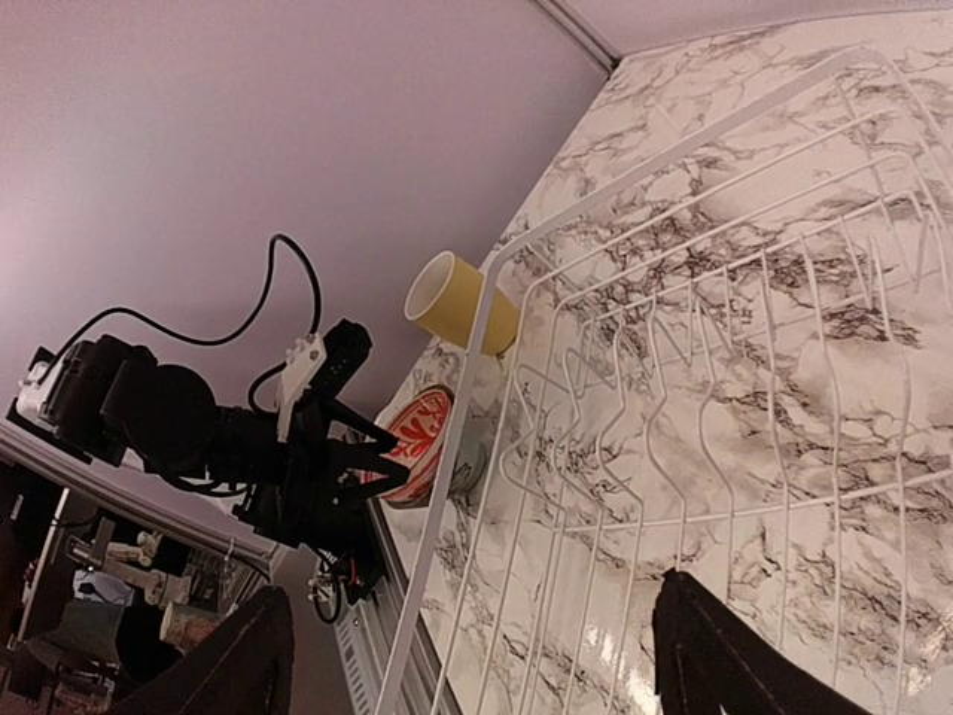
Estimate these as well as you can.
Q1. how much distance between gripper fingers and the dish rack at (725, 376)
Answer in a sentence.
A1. I'd put it at 273 mm.

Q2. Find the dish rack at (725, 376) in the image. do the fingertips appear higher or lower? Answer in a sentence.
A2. The fingertips are lower in the image.

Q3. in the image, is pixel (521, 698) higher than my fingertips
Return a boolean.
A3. False.

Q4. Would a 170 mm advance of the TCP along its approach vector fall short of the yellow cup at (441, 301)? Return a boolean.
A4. true

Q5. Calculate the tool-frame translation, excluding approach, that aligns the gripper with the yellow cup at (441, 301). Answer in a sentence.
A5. It's 21 mm left and 79 mm down.

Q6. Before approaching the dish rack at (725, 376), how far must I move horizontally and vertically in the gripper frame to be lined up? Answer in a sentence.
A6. You'd move 170 mm right and 59 mm down.

